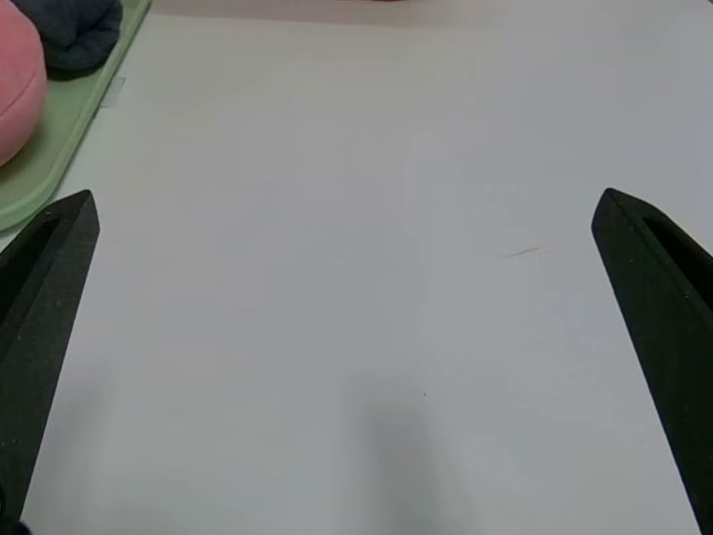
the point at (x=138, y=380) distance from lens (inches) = 8
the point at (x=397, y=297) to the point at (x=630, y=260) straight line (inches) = 5
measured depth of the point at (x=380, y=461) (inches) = 8
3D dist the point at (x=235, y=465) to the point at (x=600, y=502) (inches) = 4
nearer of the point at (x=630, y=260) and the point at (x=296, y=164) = point at (x=630, y=260)
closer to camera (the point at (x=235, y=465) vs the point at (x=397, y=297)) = point at (x=235, y=465)
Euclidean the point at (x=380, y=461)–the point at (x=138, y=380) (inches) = 3
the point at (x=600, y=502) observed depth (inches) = 8
